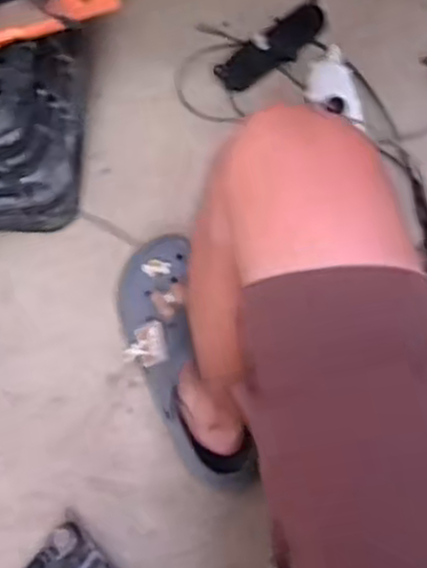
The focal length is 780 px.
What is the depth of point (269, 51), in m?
0.95
